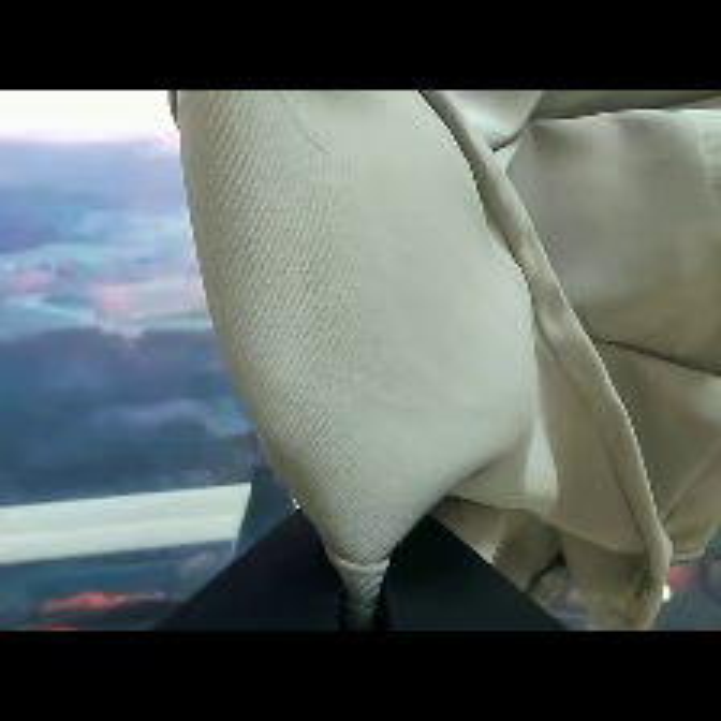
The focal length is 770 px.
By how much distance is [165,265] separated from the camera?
322mm

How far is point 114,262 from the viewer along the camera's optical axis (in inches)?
12.59

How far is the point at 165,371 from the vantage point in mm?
333

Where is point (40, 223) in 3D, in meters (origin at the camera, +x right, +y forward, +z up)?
(-0.120, 0.313, 0.061)

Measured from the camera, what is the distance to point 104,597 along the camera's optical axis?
0.358 meters

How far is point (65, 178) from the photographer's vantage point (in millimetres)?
310

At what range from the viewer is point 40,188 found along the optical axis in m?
0.310

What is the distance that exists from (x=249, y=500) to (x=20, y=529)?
10.3 centimetres

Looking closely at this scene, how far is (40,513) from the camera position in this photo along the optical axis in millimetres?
345

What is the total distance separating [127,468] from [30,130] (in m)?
0.146

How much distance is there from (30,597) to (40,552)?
24 millimetres

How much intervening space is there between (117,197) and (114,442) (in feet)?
0.345

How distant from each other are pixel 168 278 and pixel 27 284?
5.8 centimetres

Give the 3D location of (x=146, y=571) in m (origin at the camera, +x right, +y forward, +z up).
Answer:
(-0.088, 0.356, -0.091)

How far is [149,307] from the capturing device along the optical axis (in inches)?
12.84

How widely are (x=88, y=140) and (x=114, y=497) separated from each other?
0.503ft

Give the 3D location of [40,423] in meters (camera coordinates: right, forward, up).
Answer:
(-0.128, 0.334, -0.021)

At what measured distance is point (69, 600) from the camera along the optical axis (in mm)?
357
